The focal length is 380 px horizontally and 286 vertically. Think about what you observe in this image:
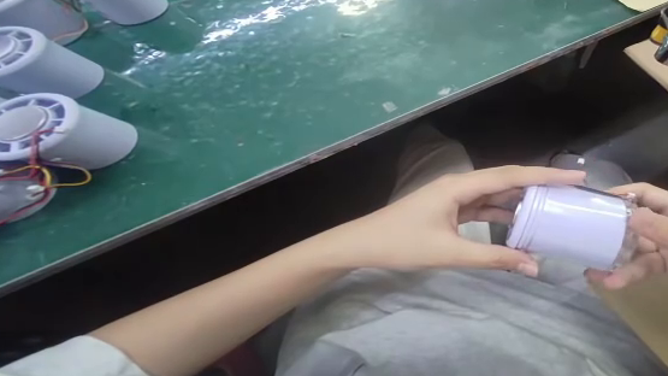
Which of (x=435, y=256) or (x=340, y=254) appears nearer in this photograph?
(x=435, y=256)

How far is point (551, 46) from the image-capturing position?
10.49 inches

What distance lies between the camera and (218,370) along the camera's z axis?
902 mm

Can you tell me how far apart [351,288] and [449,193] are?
256 millimetres

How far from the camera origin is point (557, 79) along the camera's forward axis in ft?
2.69

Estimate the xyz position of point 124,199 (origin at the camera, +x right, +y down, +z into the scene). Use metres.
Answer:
(-0.137, 0.003, 0.348)

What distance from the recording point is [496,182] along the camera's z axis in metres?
0.21

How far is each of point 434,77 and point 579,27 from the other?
15.1cm

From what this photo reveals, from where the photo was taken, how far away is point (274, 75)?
336 millimetres

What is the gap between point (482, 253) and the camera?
214mm

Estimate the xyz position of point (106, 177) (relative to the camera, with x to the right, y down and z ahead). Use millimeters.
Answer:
(-155, -18, 358)

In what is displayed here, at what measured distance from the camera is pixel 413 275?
456 millimetres

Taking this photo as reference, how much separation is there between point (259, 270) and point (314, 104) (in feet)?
0.51

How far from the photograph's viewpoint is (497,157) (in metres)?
1.02

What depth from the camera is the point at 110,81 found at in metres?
0.38

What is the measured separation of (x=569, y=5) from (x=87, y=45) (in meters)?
0.44

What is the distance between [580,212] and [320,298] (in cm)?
31.9

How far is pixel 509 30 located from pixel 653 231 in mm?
242

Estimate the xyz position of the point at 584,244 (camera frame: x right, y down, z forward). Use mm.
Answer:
(129, 45, 188)
